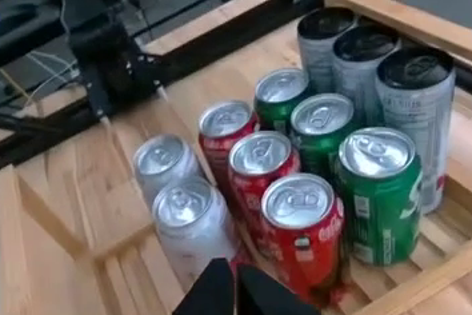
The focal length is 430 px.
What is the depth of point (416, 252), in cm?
40.0
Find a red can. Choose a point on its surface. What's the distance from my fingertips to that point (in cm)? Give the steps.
Where the fingertips would meet: pixel (243, 275), depth ≈ 10.9 cm
Red can: pixel (302, 203), depth ≈ 32.0 cm
Forward = object depth - fingertip depth = 32.0 - 10.9 = 21.1 cm
Right of the fingertips ≈ 6.4 cm
Down from the fingertips ≈ -1.8 cm
Straight-line distance = √(forward² + right² + down²) = √(21.1² + 6.4² + (-1.8)²) = 22.1 cm
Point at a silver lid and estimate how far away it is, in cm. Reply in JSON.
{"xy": [378, 150], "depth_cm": 32.7}
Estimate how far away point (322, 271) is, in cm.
34.2
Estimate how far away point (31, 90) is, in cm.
293.2
